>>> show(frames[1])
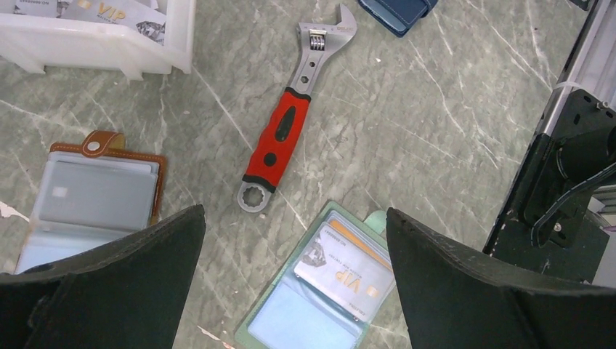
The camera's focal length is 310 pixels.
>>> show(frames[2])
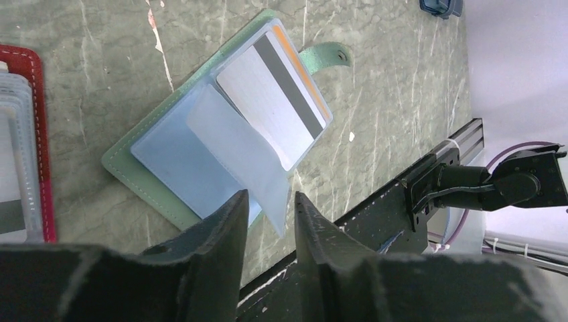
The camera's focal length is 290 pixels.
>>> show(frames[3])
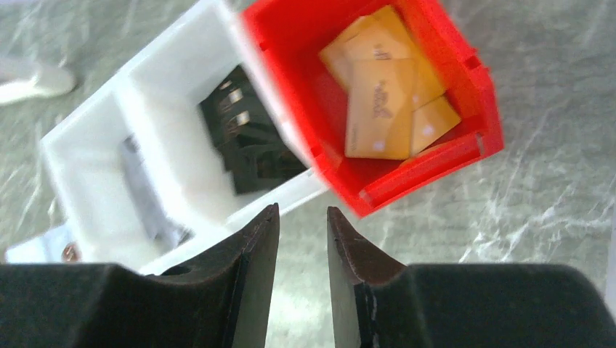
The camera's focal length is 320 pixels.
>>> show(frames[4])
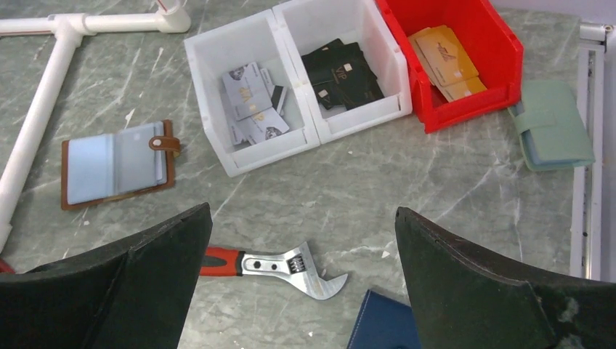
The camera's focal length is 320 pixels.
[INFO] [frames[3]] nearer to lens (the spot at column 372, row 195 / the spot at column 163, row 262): the spot at column 372, row 195
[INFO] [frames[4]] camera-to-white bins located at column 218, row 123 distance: 38.7 cm
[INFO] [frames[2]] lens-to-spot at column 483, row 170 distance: 39.3 cm
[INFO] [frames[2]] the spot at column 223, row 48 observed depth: 19.3 cm
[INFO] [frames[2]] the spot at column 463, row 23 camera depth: 53.4 cm
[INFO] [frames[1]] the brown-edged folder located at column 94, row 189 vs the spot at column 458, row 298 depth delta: 20.3 cm
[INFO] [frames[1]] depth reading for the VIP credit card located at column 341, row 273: 30.1 cm
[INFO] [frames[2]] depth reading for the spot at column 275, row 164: 21.5 cm
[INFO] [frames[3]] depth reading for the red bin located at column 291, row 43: 27.8 cm
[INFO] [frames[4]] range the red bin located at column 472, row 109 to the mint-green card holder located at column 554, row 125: 9.1 cm
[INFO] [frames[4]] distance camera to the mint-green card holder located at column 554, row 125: 36.0 cm
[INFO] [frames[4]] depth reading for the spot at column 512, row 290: 6.1 cm
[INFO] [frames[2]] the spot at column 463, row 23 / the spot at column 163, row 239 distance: 62.4 cm
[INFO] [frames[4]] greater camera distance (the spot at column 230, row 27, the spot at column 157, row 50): the spot at column 157, row 50
